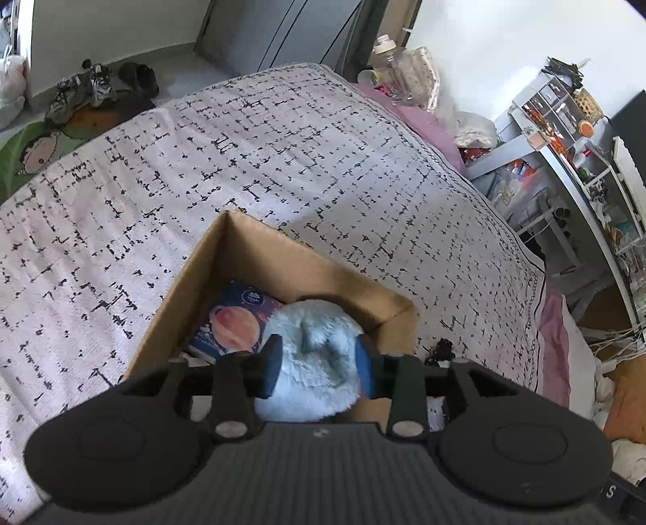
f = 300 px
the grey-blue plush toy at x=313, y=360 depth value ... 18 centimeters
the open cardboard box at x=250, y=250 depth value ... 21 centimeters
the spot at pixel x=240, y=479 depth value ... 4 centimeters
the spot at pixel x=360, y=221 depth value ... 37 centimeters
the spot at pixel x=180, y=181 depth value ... 28 centimeters
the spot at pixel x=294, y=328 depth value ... 19 centimeters
